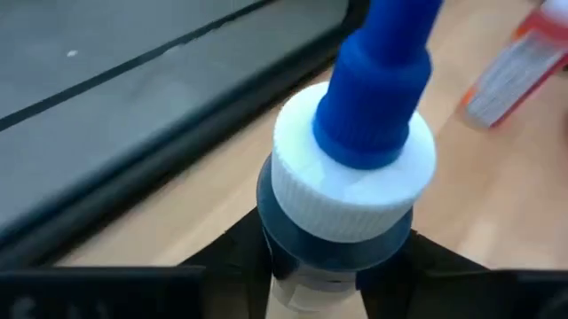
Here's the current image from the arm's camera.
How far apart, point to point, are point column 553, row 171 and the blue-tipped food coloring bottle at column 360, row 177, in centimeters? I'd say 22.7 centimeters.
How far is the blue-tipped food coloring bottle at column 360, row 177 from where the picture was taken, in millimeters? 47 millimeters.
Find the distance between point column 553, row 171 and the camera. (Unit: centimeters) 19.6 centimeters.
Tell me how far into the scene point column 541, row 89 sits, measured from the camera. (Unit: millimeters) It's 249 millimeters away.
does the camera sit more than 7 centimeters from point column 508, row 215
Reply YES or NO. YES.
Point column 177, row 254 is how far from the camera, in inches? Point column 177, row 254 sits about 5.6 inches away.
